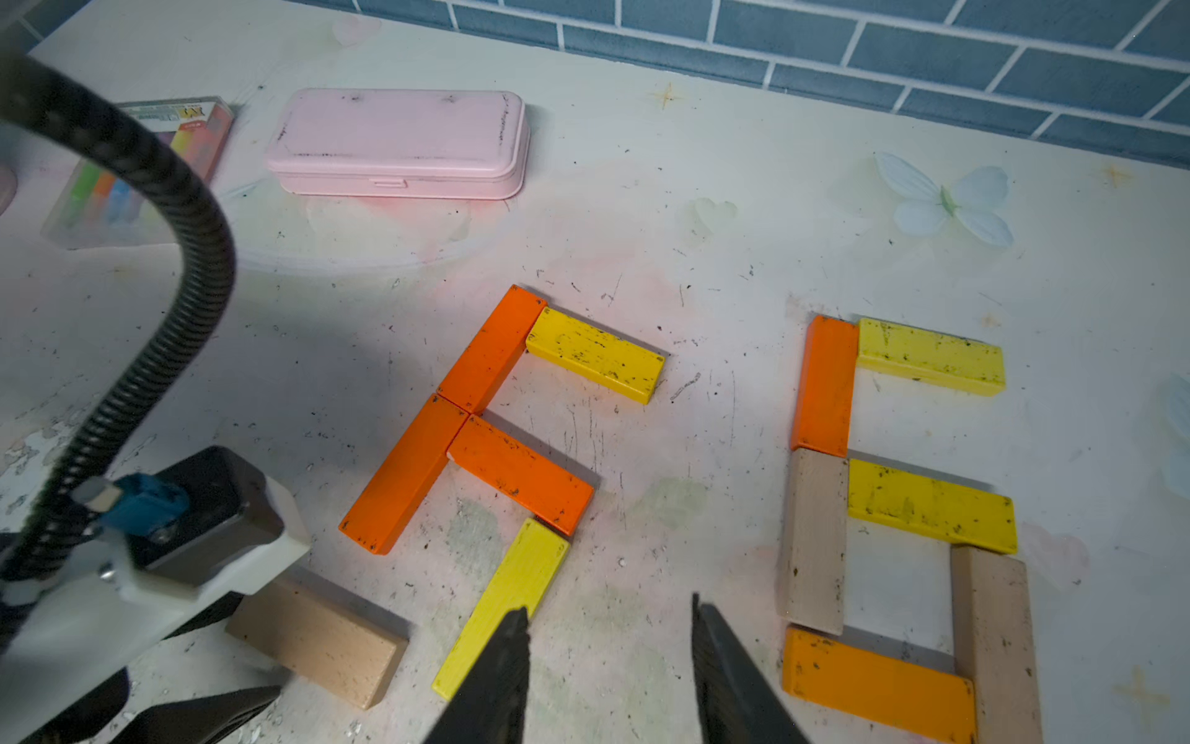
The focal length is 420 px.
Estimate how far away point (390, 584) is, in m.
0.243
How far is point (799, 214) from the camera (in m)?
0.339
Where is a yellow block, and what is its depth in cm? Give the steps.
Position in the image: (613, 363)
Edge pixels: (532, 328), (657, 381)
Size in pixels = √((657 − 532)² + (381 − 328)²) = 136 px
Actual size ≈ 9.1 cm
Distance = focal length × actual size ÷ size in pixels = 420 × 9.1 ÷ 136 = 28.1 cm
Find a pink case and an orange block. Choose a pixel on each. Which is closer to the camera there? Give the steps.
Pink case: pixel (357, 143), depth ≈ 33.1 cm
Orange block: pixel (378, 518), depth ≈ 24.2 cm
Comparison: 24.2 < 33.1
Answer: orange block
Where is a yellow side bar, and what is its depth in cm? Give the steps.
Position in the image: (960, 515)
Edge pixels: (925, 536), (939, 480)
Size in pixels = √((939 − 925)² + (536 − 480)²) = 58 px
Actual size ≈ 3.2 cm
Distance = focal length × actual size ÷ size in pixels = 420 × 3.2 ÷ 58 = 23.2 cm
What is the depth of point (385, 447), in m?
0.275
